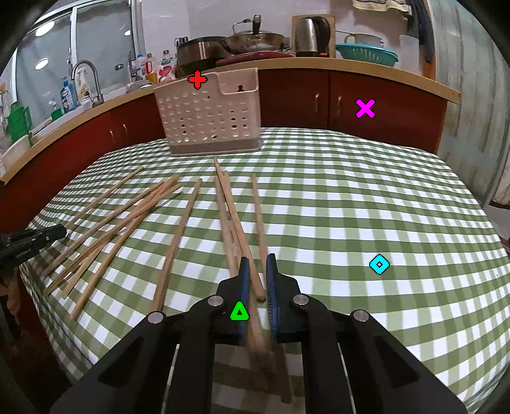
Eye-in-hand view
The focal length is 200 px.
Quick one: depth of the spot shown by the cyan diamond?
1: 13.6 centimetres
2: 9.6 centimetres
1
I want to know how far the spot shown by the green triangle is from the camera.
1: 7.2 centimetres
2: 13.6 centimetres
1
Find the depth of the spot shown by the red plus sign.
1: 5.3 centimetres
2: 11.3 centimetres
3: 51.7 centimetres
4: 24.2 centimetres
4
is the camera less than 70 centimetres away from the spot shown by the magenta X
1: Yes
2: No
1
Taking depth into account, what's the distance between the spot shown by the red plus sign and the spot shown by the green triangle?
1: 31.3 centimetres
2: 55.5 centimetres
1
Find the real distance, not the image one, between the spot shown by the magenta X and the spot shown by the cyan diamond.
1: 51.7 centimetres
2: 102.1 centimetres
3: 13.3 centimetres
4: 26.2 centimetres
1
